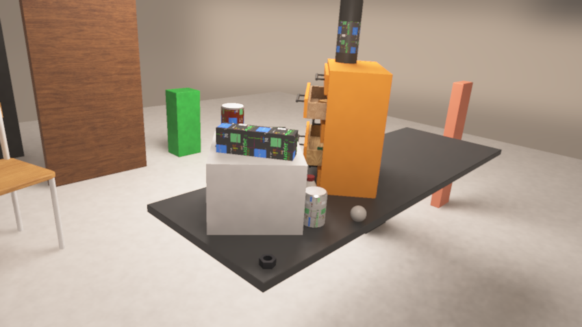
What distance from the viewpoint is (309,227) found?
123.8 centimetres

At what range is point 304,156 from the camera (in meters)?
1.463

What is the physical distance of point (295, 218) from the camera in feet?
3.861

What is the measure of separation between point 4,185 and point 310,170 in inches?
59.02

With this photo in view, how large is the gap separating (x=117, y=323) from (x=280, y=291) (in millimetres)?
762

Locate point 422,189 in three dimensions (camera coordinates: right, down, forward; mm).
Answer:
(513, 100, 1583)

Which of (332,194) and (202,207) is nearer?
(202,207)

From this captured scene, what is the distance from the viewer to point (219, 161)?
3.673ft

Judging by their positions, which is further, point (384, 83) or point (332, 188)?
point (332, 188)

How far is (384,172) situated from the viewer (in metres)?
1.738

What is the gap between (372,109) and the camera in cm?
136.7

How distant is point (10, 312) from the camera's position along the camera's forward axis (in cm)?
180.6

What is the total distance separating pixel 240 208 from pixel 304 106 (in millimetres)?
456

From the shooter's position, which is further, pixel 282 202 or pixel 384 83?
pixel 384 83

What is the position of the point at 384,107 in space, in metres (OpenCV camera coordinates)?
(0.315, -0.189, 1.362)

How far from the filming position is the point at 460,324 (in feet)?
6.210

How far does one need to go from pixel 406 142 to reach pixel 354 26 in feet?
2.817
